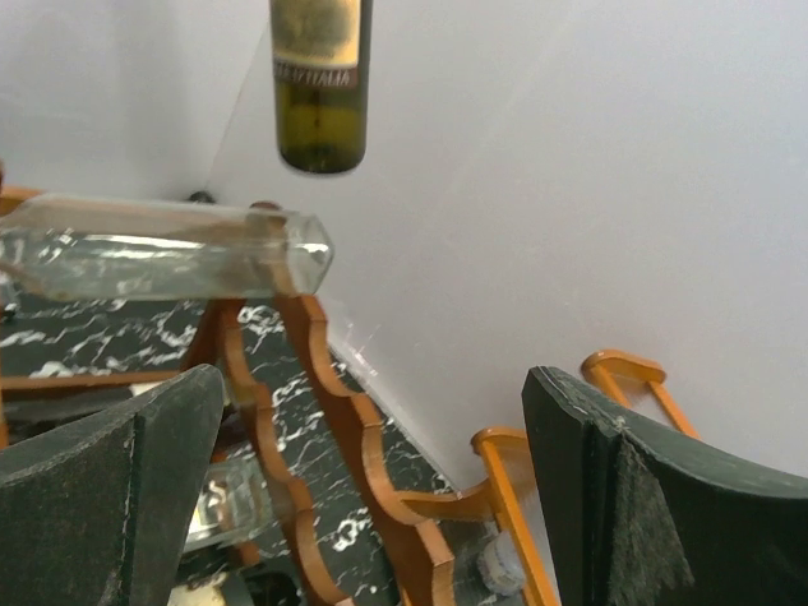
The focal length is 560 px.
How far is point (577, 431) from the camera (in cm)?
10.6
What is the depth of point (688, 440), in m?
0.093
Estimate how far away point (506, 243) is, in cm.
66.6
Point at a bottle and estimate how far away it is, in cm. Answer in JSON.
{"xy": [321, 28], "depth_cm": 38.0}
